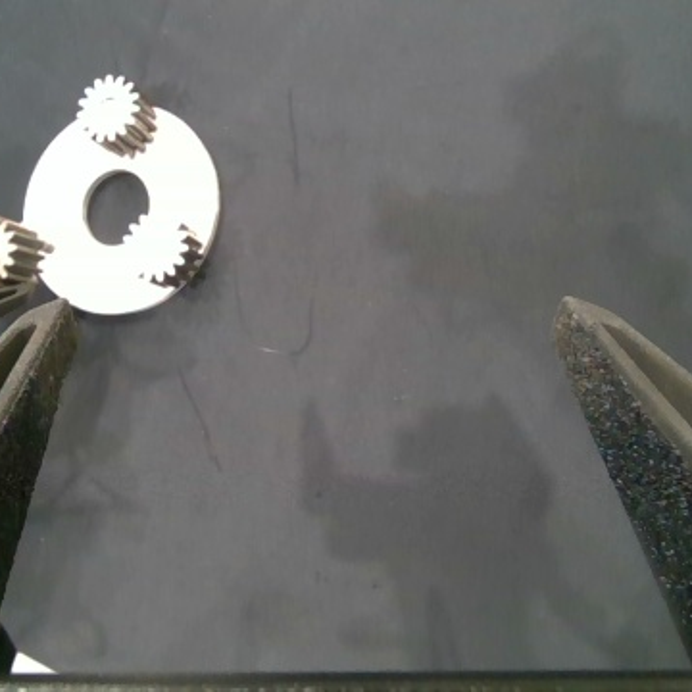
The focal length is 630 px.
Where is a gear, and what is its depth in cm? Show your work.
Position in the image: (114, 108)
Opposite edges: (94, 140), (139, 95)
Span in pixels = √((139 − 94)² + (140 − 95)²) = 64 px
Physical span ≈ 3.8 cm
Distance from the camera = focal length × physical span ÷ span in pixels = 630 × 3.8 ÷ 64 = 37.4 cm
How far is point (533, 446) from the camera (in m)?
0.33
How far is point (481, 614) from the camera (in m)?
0.33
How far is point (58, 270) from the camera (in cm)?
41.3
